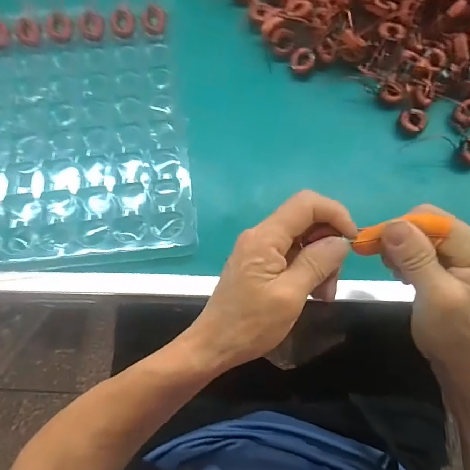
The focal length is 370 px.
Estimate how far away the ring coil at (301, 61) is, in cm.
39.3
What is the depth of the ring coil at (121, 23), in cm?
40.1
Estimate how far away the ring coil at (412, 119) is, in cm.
37.1
